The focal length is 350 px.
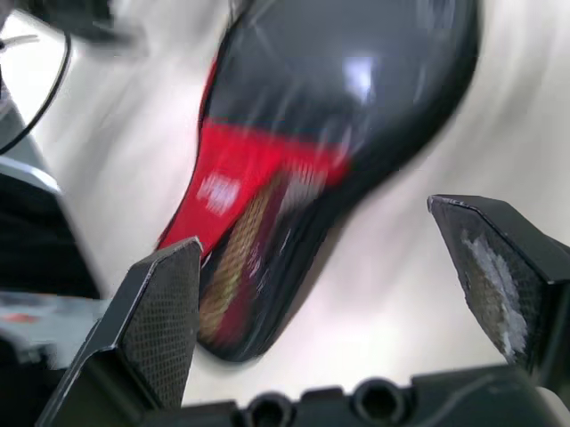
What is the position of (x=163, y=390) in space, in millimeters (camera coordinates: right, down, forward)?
(-23, 36, 69)

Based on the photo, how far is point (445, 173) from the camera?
15.9cm

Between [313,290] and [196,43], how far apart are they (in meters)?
0.218

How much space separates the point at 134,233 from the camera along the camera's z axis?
0.785 feet

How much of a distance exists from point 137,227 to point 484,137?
21.2 cm

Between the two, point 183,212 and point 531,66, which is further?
point 183,212

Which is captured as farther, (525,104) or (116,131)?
(116,131)

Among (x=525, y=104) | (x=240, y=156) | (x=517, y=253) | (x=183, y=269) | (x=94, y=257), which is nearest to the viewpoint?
(x=517, y=253)

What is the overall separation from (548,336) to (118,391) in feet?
0.249

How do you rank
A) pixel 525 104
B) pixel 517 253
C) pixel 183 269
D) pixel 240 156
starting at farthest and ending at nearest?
1. pixel 240 156
2. pixel 525 104
3. pixel 183 269
4. pixel 517 253

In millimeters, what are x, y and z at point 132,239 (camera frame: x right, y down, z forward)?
(-101, 18, 239)

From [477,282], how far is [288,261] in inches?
3.92

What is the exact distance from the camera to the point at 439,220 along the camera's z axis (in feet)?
0.323

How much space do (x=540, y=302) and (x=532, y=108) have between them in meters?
0.125

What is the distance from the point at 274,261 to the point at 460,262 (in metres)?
0.097

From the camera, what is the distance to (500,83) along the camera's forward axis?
159mm

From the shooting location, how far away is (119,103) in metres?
0.299

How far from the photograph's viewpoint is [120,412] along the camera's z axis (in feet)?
0.203

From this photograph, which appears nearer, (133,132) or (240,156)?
(240,156)

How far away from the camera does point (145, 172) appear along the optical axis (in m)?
0.256

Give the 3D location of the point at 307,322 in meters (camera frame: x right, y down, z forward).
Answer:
(0.013, 0.052, 0.166)

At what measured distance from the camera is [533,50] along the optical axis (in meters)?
0.156

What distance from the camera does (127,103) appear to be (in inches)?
11.58
